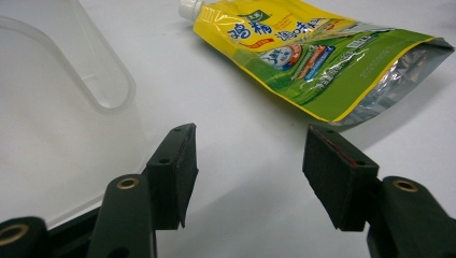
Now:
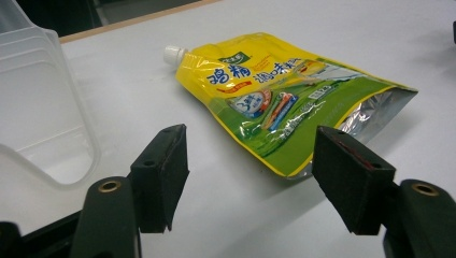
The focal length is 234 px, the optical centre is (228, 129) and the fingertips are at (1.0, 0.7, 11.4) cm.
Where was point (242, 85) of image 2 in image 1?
[264, 42]
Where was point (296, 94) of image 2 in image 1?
[331, 44]
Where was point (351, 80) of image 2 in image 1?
[391, 31]
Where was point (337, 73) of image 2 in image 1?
[372, 27]
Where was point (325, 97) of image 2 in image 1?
[366, 45]
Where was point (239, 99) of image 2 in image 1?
[263, 54]
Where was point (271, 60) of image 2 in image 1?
[293, 19]
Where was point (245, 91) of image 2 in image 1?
[269, 47]
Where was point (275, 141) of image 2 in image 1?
[312, 90]
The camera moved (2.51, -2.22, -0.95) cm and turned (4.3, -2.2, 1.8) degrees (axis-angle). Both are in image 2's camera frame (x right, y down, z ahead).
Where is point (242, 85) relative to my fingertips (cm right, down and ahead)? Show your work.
Match in image 1: (264, 42)
Lens distortion: small
Without the rotation = (264, 42) rotated by (-4.3, 2.2, -1.8) degrees = (270, 60)
Shift in x = 270 - 242 = 28 px
Pixels from centre = 270 - 228 = 42 px
Depth = (focal length * move right - pixels from centre * move ahead) / shift = (234 * 2.51 - 42 * (-0.95)) / 28 = (587.34 - (-39.9)) / 28 = 627.24 / 28 = 22.4 cm
Right of the camera = (x - centre x) * depth / focal length = (242 - 228) * 22.4 / 234 = 1.3 cm
Down from the camera = (y - centre y) * depth / focal length = (85 - 129) * 22.4 / 234 = -4.2 cm
Offset = (right, down, depth) - fingertips = (1.3, -4.2, 22.4) - (1.0, 0.7, 11.4) = (0.3, -4.9, 11.0) cm
Is that point where the fingertips would close? no
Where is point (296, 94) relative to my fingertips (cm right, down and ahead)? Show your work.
Match in image 1: (331, 44)
Lens distortion: small
Without the rotation = (331, 44) rotated by (-4.3, 2.2, -1.8) degrees = (337, 59)
Shift in x = 337 - 296 = 41 px
Pixels from centre = 337 - 228 = 109 px
Depth = (focal length * move right - pixels from centre * move ahead) / shift = (234 * 2.51 - 109 * (-0.95)) / 41 = (587.34 - (-103.55)) / 41 = 690.89 / 41 = 16.9 cm
Right of the camera = (x - centre x) * depth / focal length = (296 - 228) * 16.9 / 234 = 4.9 cm
Down from the camera = (y - centre y) * depth / focal length = (94 - 129) * 16.9 / 234 = -2.5 cm
Offset = (right, down, depth) - fingertips = (4.9, -2.5, 16.9) - (1.0, 0.7, 11.4) = (3.9, -3.2, 5.5) cm
Is that point where the fingertips would close? no
